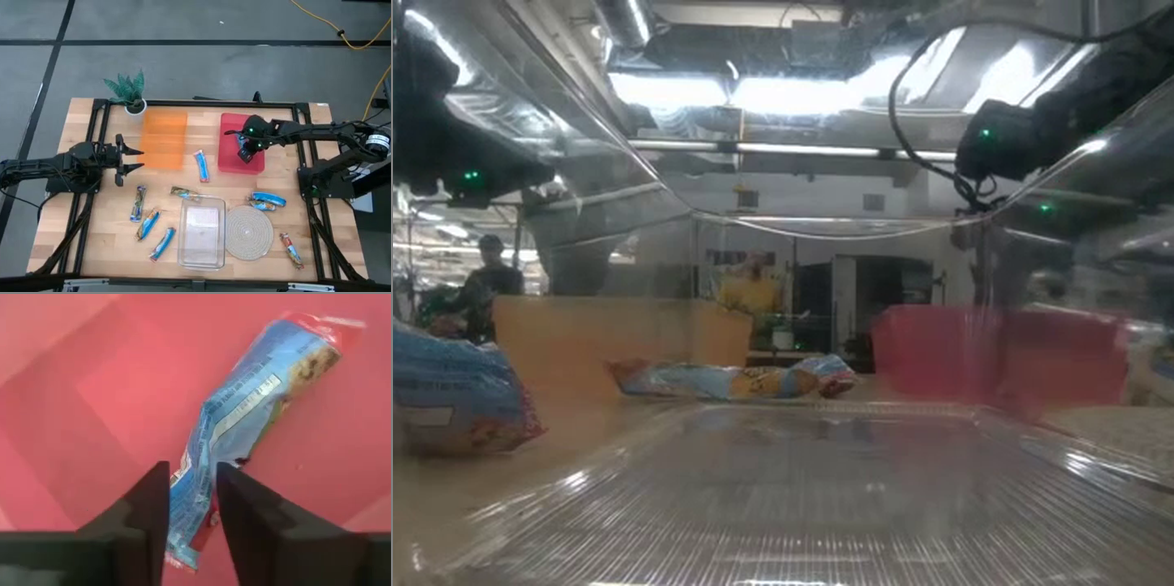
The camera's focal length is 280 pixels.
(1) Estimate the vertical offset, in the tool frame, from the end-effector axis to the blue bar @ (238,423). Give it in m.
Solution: Up 0.019 m
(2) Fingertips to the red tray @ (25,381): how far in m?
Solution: 0.121 m
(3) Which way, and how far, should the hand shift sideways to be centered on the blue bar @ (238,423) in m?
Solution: Right 0.019 m
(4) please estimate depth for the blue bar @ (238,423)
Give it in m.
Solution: 0.115 m
